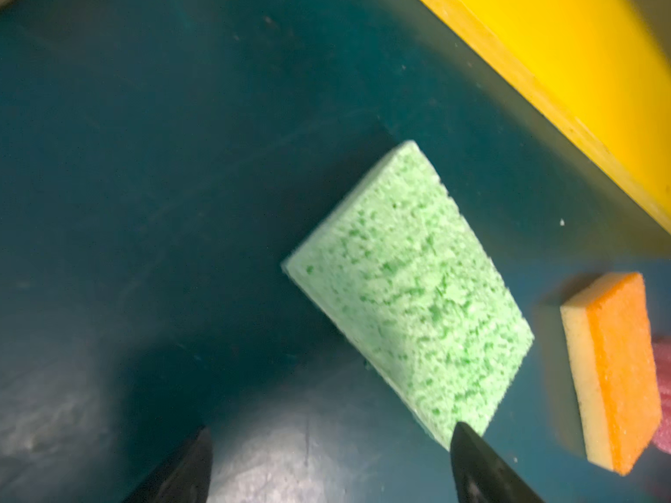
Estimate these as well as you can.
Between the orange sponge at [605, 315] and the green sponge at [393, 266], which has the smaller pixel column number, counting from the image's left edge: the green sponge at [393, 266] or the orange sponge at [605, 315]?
the green sponge
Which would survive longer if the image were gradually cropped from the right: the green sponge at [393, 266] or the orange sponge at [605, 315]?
the green sponge
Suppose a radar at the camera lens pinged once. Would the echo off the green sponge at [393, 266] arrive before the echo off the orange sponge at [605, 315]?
yes
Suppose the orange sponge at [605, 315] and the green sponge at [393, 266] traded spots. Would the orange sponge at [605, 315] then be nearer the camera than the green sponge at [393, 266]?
yes
